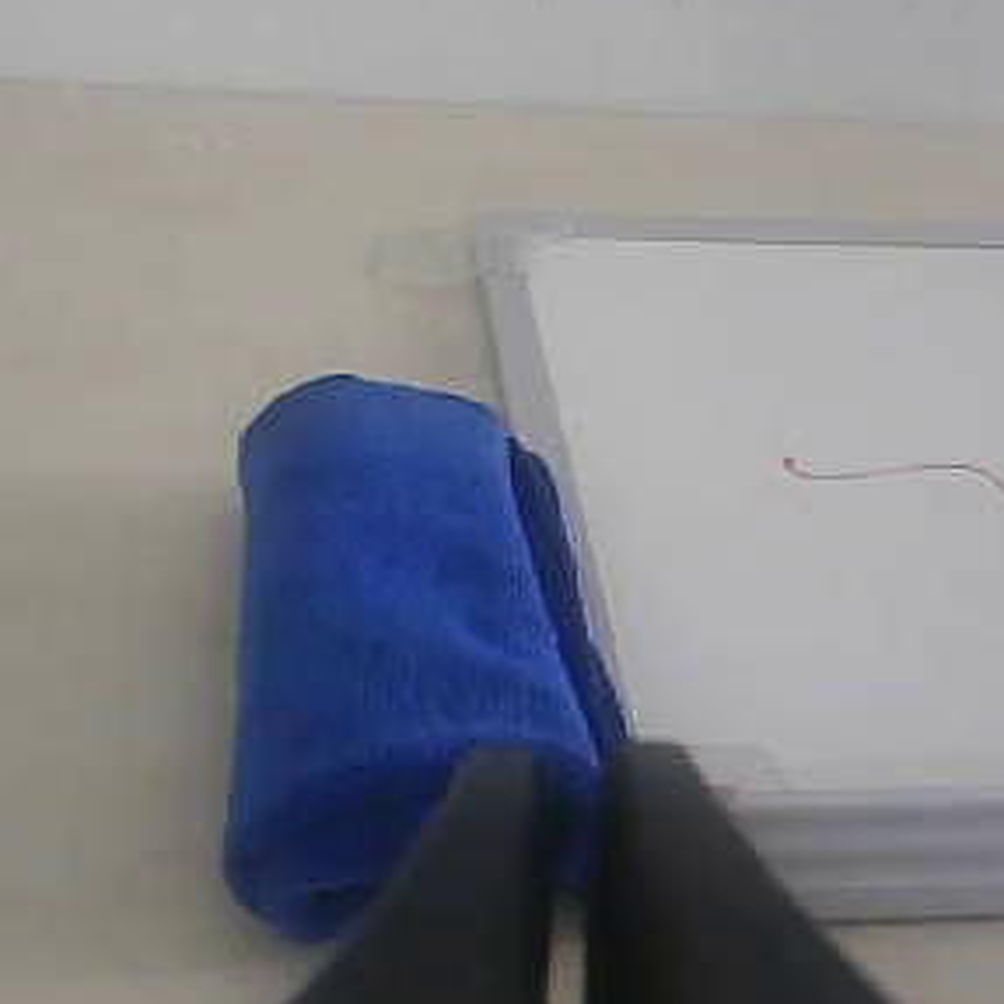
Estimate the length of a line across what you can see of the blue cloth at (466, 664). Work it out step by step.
True size ≈ 8.4 cm
Edge pixels: (236, 656), (606, 669)
Size in the image = √((606 − 236)² + (669 − 656)²) = 370 px
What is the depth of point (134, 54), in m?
0.64
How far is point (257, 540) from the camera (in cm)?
39.1
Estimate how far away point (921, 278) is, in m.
0.58
